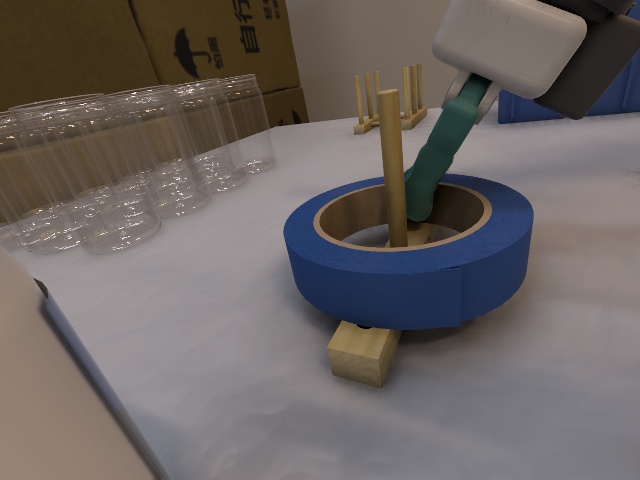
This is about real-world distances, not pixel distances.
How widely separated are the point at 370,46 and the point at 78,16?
1295mm

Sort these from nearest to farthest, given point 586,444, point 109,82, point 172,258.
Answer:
1. point 586,444
2. point 172,258
3. point 109,82

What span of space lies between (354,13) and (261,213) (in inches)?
61.82

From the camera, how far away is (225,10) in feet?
2.65

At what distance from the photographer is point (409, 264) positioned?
0.374 feet

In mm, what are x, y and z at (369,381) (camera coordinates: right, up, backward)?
(18, -51, -119)

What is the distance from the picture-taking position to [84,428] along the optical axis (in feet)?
0.11

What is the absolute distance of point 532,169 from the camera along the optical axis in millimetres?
286

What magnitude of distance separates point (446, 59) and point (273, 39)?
1.02 metres

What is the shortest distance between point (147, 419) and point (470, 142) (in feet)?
1.38

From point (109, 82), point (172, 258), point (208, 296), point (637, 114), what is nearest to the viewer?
point (208, 296)

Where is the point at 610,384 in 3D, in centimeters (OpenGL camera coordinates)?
(9.3, -4.7, -10.5)

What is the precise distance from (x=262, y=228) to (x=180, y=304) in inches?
3.92

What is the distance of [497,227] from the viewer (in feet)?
0.41

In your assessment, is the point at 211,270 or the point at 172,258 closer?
the point at 211,270

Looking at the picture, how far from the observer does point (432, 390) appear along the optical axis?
114mm

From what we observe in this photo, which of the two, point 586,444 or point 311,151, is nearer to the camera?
point 586,444

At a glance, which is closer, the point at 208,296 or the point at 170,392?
the point at 170,392

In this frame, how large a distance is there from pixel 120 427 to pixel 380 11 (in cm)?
176.4

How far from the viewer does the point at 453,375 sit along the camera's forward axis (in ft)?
0.39

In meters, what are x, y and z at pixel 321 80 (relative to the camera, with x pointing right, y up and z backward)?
(0.008, 0.829, -1.699)

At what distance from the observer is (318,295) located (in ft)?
0.44

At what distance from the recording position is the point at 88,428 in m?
0.03
